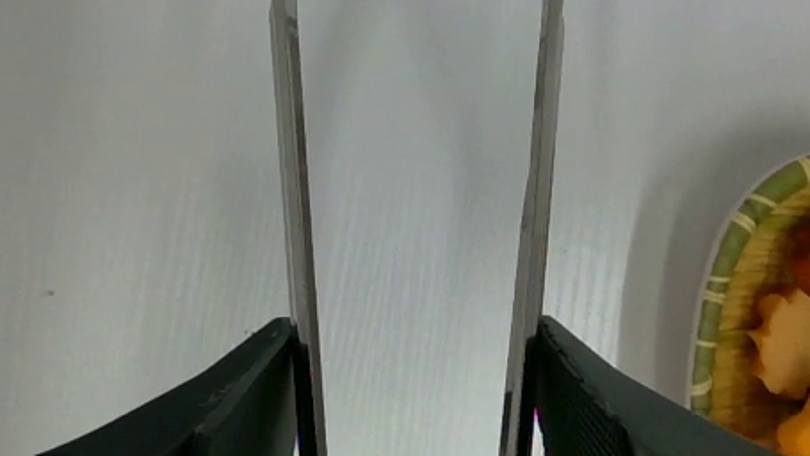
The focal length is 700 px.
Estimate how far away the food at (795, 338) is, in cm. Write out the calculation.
True size ≈ 3.7 cm
Edges: (778, 394), (808, 297)
Size in the image = sqrt((808 - 778)^2 + (394 - 297)^2) = 102 px
Depth = focal length * true size / size in the image = 700 * 3.7 / 102 = 25.4 cm
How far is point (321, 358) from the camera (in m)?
0.26
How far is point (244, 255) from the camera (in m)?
0.25
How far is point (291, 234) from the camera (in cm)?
25.3
